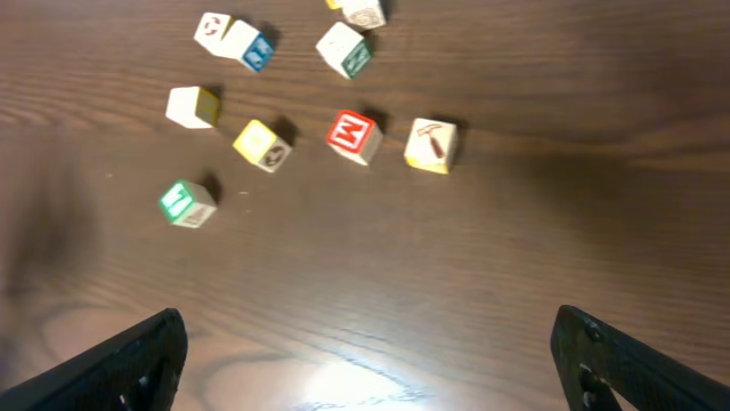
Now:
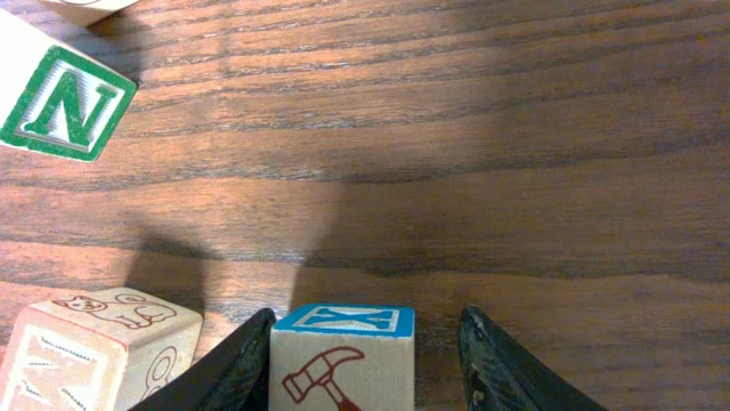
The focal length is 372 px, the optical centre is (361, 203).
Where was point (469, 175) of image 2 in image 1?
[487, 98]
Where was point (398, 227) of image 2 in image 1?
[459, 113]
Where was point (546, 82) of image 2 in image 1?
[521, 70]
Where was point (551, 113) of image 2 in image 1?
[521, 81]
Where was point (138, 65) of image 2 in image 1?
[373, 48]
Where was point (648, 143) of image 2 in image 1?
[552, 94]
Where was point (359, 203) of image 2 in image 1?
[447, 104]
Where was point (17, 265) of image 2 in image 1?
[315, 113]
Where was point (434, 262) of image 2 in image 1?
[469, 125]
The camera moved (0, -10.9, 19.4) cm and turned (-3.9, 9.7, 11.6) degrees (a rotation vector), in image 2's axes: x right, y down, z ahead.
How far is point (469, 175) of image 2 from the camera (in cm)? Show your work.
In image 1: (487, 98)
Lens distortion: small
Corrected for the turn = (487, 98) rotated by (3.9, -9.7, -11.6) degrees = (397, 58)
Disparity in y = 58 - 175 = -117 px
Pixels from centre = 58 - 203 = -145 px
Depth = (focal length * move down - pixels from centre * move ahead) / disparity = (372 * (-10.9) - (-145) * 19.4) / (-117) = (-4054.8 - (-2813)) / (-117) = -1241.8 / (-117) = 10.6 cm
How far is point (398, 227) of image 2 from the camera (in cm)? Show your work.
In image 1: (459, 113)
Lens distortion: small
Corrected for the turn = (459, 113) rotated by (3.9, -9.7, -11.6) degrees = (373, 77)
Disparity in y = 77 - 227 = -150 px
Pixels from centre = 77 - 203 = -126 px
Depth = (focal length * move down - pixels from centre * move ahead) / disparity = (372 * (-10.9) - (-126) * 19.4) / (-150) = (-4054.8 - (-2444.4)) / (-150) = -1610.4 / (-150) = 10.7 cm
